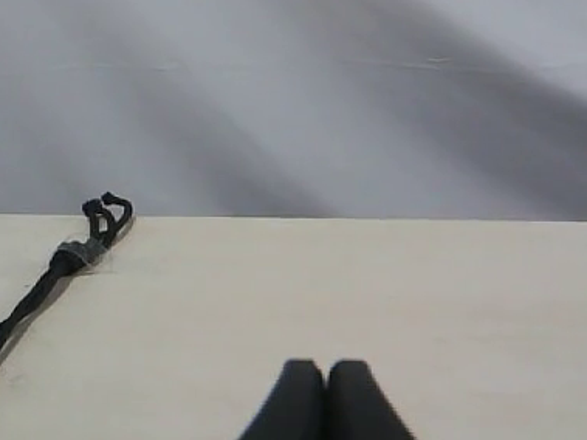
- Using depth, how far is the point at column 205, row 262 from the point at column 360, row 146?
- Best guess: 39.0 centimetres.
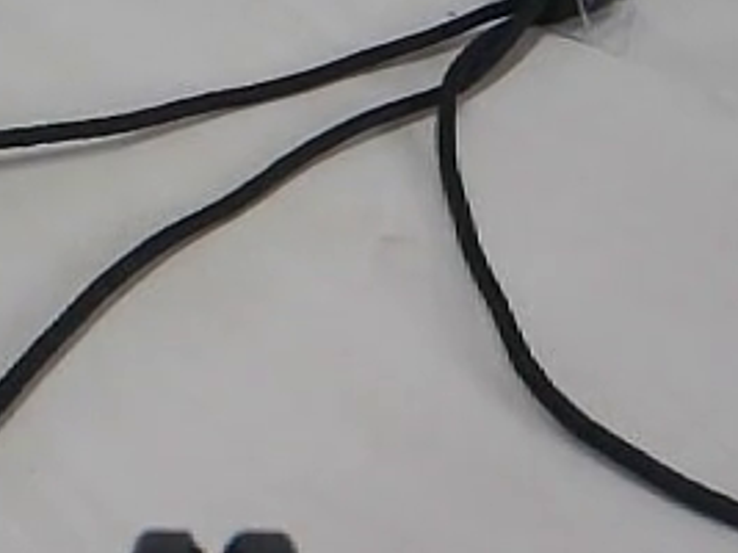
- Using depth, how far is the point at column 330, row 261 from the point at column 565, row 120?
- Best guess: 12.1 centimetres.
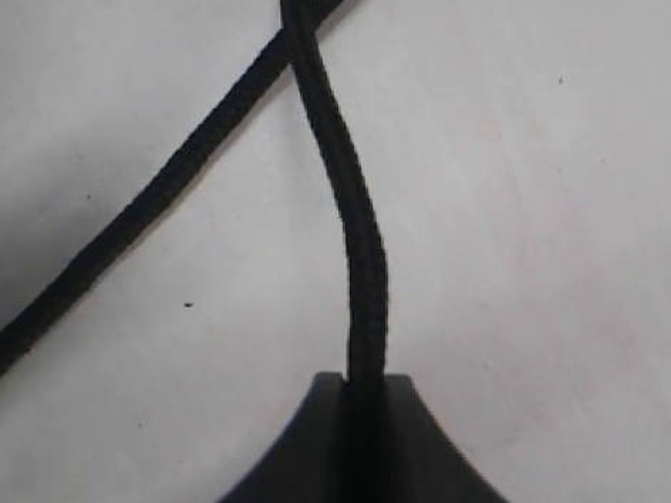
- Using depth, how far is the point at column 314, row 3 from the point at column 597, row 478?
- Best guess: 13.4 centimetres.
